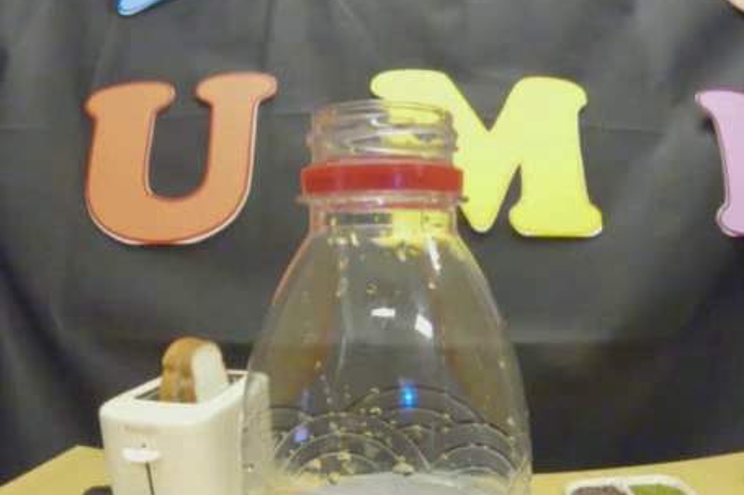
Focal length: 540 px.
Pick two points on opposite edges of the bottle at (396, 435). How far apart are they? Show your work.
True size ≈ 5.6 cm
Opposite edges: (244, 439), (527, 433)
Size in pixels = √((527 - 244)² + (439 - 433)²) = 283 px
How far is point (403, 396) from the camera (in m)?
0.092
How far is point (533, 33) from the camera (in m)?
0.717
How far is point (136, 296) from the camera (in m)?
0.697
